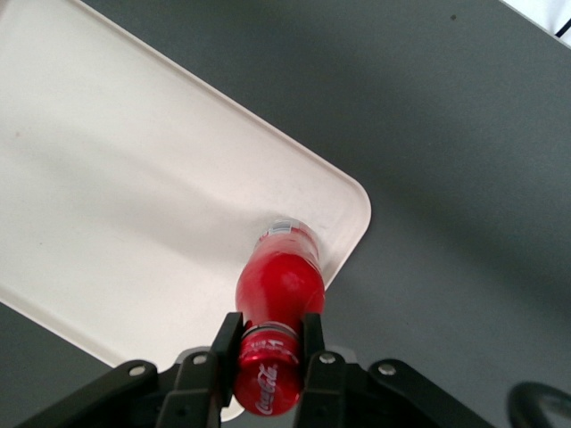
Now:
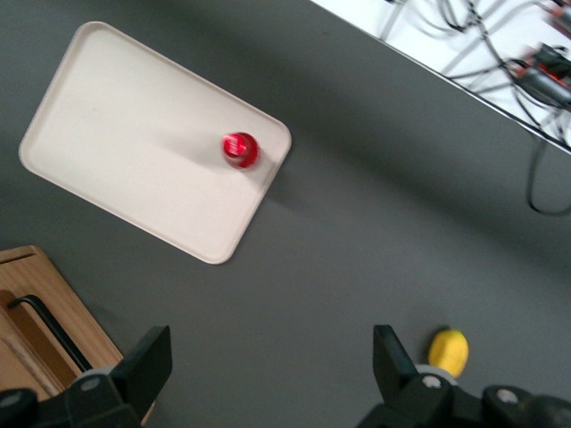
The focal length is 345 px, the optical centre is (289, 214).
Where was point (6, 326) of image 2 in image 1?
out of view
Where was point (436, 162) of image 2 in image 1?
out of view
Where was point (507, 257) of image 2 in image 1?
out of view
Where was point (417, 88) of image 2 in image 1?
out of view
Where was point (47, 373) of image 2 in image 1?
out of view
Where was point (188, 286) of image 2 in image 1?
out of view
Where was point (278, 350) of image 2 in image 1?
out of view
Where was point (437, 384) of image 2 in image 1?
on the gripper
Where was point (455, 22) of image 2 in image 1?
out of view
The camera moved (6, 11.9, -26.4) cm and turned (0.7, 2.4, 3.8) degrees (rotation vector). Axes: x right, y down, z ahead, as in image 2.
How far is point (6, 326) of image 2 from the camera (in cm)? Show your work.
In image 1: out of view, so can't triangulate
Depth by eye: about 43.4 cm
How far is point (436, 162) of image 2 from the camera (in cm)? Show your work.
In image 1: out of view, so can't triangulate
Depth by eye: about 60.4 cm
